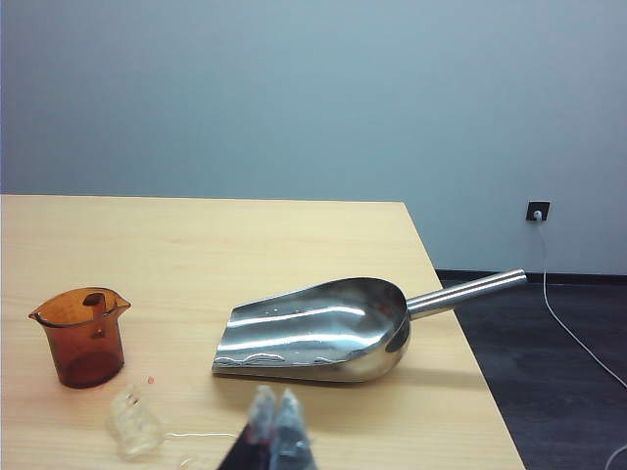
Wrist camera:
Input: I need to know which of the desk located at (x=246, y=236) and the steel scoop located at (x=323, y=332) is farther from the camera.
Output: desk
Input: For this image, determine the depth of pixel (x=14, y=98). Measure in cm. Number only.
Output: 175.2
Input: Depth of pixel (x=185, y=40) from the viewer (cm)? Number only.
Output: 167.0
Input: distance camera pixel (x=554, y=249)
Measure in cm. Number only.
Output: 205.0
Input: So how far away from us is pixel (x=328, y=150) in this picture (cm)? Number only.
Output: 185.2
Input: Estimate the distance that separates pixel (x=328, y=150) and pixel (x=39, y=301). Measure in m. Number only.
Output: 1.481
